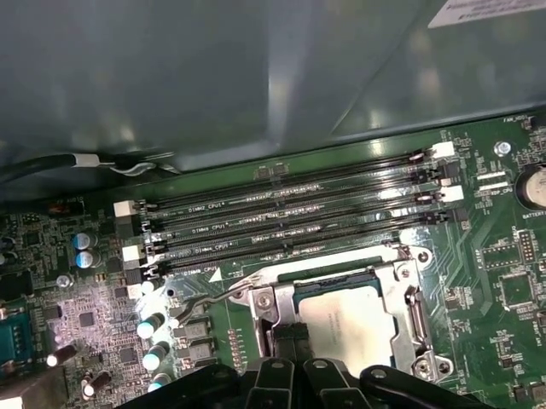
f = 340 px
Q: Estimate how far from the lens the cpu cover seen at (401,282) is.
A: 16.3cm
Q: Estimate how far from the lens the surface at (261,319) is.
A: 16.3cm
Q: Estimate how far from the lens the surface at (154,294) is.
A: 16.6cm
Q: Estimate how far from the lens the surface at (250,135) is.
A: 13.8cm
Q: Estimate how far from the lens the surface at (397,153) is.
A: 16.9cm
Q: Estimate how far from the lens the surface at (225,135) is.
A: 13.2cm
